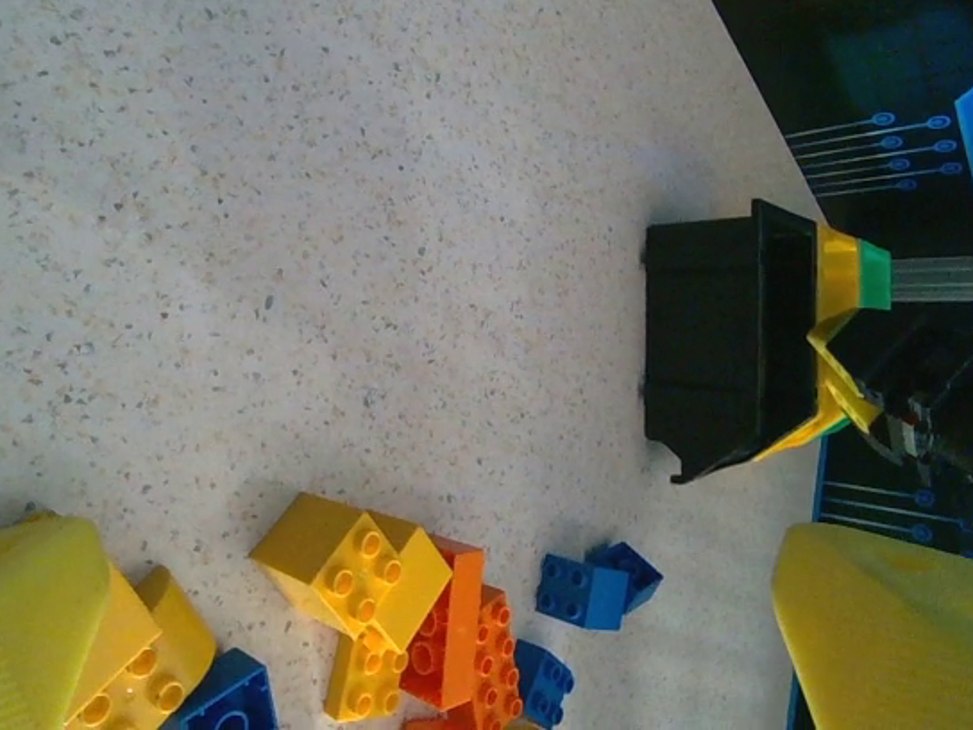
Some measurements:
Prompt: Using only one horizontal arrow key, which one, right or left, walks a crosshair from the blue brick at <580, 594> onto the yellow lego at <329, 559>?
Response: Left

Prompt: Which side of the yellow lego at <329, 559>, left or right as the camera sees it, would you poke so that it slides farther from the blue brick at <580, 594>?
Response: Right

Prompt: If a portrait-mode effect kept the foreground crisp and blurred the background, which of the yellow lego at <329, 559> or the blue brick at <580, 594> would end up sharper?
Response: The yellow lego

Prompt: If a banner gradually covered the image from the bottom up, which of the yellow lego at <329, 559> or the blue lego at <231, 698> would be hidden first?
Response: The blue lego

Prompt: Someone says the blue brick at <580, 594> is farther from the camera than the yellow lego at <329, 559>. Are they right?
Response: Yes

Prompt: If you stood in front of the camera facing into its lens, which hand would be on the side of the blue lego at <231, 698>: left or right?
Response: Right

